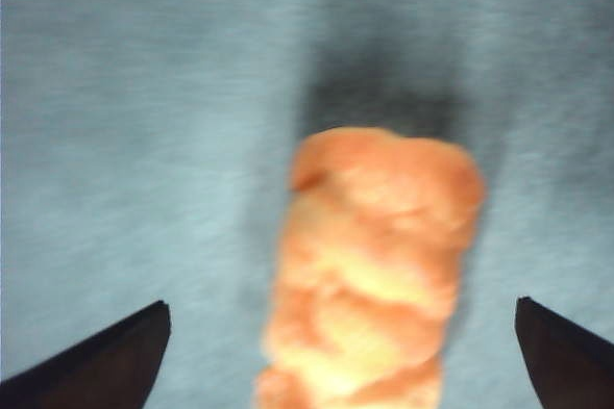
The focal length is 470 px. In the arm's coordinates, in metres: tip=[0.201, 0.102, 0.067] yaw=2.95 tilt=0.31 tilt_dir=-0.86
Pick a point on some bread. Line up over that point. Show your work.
Bread: pixel (365, 298)
Where the gripper would land: (350, 305)
Gap right in the picture ≈ 0.004 m
Gap up in the picture ≈ 0.003 m
Picture right, in the arm's axes = (cos(yaw), sin(yaw)) = (cos(2.95), sin(2.95)) = (-0.982, 0.190)
Picture up, in the arm's axes = (-sin(yaw), cos(yaw)) = (-0.190, -0.982)
Move = gap right × picture right + gap up × picture up = 0.004 × (-0.982, 0.190) + 0.003 × (-0.190, -0.982) = (-0.004, -0.002) m
Target = tip + move = (0.201, 0.102) + (-0.004, -0.002) = (0.197, 0.100) m
Length of the move = √((-0.004)² + (-0.002)²) = 0.004 m
Lined up to begin with (within 0.02 m)? 0.004 < 0.02, so yes
